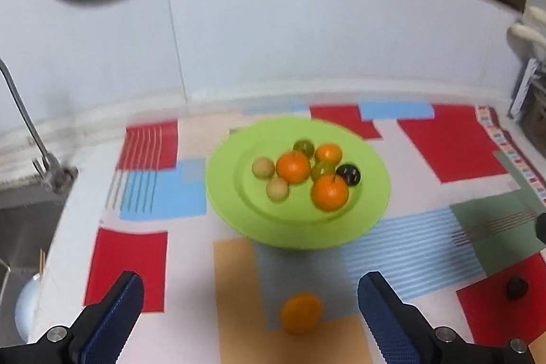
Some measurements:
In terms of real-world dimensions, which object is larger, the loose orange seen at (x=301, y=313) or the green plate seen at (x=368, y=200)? green plate
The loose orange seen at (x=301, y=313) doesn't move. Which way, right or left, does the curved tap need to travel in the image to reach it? right
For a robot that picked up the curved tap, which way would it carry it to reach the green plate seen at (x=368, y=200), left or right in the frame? right
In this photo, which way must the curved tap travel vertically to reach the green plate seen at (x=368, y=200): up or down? down
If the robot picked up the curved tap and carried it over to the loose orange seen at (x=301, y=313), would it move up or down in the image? down
